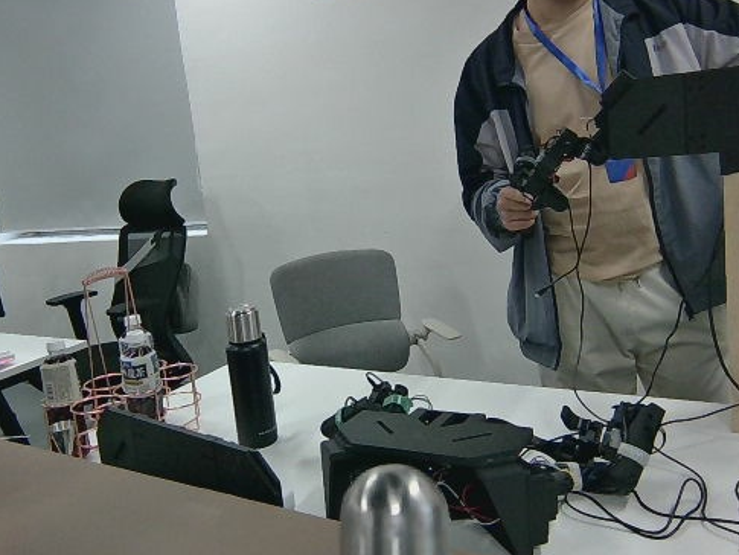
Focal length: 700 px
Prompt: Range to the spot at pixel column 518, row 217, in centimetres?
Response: approximately 138 centimetres

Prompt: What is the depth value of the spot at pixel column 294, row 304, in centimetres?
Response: approximately 225 centimetres

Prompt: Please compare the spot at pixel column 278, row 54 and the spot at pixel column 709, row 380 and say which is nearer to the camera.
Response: the spot at pixel column 709, row 380

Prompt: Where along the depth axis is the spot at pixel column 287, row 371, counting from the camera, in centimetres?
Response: approximately 161 centimetres

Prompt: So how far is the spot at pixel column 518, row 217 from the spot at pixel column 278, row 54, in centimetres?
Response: approximately 173 centimetres

